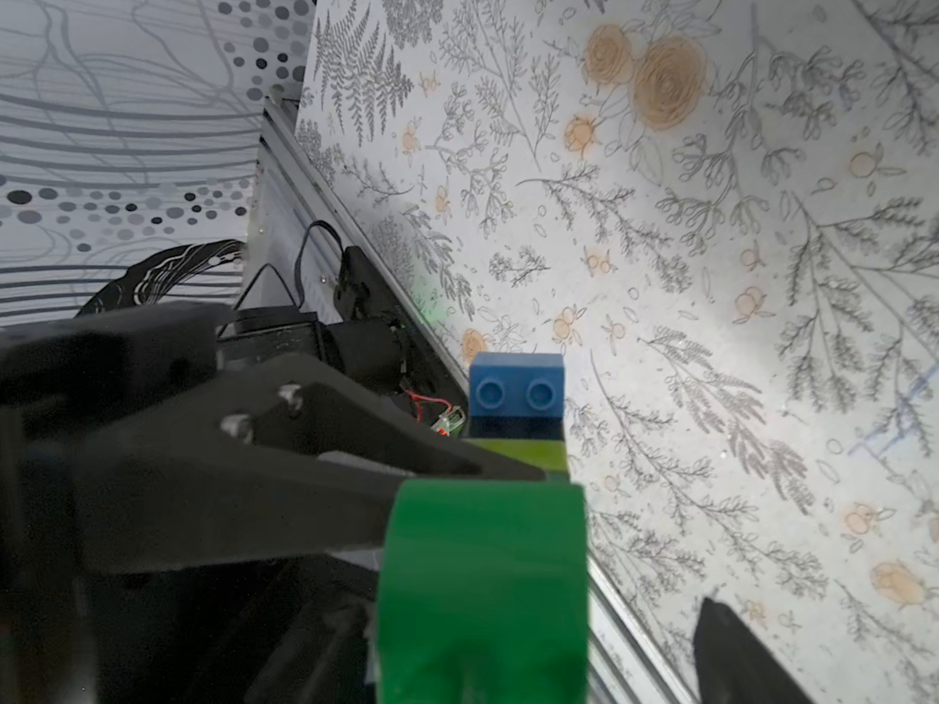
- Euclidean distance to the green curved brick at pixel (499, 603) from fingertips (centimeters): 3
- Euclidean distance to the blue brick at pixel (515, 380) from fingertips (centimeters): 7
